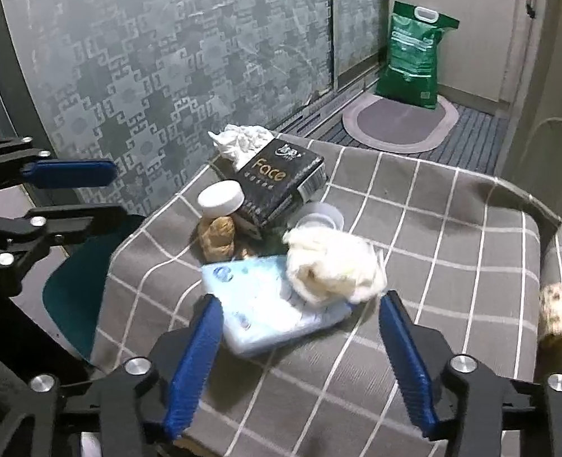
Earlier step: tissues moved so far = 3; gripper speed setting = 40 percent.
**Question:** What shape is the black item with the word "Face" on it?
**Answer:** It is a rectangular box.

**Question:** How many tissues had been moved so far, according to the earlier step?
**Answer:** 3 tissues

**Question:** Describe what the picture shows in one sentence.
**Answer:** A gripper with blue fingers is over a grey, grid-patterned surface holding crumpled white tissues, a black box, a pale blue pack and a few small containers.

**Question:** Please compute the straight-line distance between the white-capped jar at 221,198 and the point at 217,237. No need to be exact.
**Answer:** 26 millimeters

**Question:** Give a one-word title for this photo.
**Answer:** Clutter

